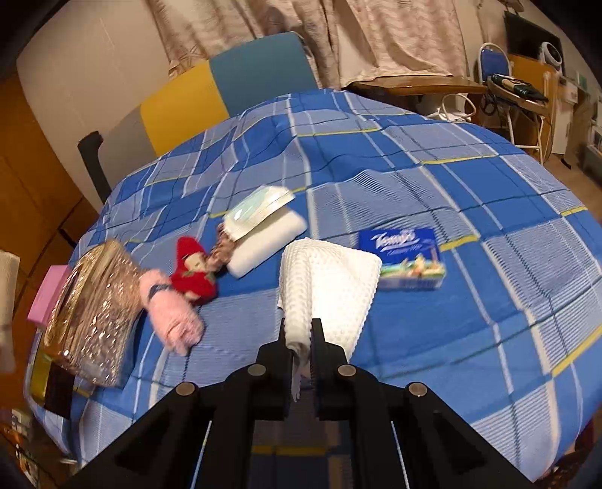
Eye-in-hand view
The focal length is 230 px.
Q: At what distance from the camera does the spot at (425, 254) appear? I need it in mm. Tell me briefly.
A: 164 mm from the camera.
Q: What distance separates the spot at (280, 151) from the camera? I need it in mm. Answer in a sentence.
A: It's about 425 mm away.
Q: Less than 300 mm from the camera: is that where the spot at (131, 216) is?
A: No.
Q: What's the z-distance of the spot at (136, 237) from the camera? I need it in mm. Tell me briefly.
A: 400 mm from the camera.
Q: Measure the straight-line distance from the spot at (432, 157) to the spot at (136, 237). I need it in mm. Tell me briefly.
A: approx 569 mm
